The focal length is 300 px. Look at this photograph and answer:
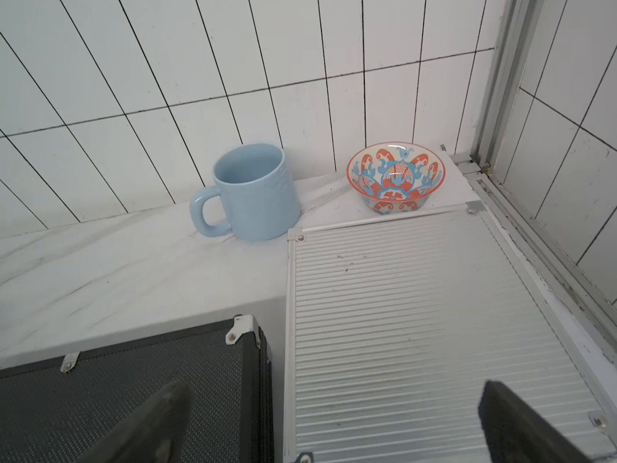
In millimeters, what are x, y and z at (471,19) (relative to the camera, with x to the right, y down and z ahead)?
(209, -252, 357)

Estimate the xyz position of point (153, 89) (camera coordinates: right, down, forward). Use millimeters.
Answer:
(-195, -169, 399)

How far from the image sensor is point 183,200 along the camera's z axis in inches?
19.81

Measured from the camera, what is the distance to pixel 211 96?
408 millimetres

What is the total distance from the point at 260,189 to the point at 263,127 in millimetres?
128

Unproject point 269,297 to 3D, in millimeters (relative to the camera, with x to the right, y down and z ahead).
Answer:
(-42, 69, 342)

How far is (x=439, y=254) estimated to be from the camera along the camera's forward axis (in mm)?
262

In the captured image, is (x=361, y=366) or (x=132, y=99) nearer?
(x=361, y=366)

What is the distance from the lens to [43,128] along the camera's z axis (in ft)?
1.378

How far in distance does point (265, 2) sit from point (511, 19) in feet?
0.984

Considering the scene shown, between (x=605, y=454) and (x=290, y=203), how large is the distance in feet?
1.121

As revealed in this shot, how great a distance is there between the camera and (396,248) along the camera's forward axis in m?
0.277

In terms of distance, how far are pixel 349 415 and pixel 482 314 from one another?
121mm

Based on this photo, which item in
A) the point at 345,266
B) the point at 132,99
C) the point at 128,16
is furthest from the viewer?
the point at 132,99

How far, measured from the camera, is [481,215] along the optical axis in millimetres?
282

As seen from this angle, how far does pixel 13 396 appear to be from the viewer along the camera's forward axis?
247 millimetres

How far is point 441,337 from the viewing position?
0.694ft

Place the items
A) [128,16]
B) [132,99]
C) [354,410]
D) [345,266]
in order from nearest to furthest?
[354,410] → [345,266] → [128,16] → [132,99]

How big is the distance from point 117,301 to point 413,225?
1.166 feet

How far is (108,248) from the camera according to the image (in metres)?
0.455

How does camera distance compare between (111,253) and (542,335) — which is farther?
(111,253)

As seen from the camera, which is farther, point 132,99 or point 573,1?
point 132,99

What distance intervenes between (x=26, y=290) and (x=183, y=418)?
45.6 centimetres
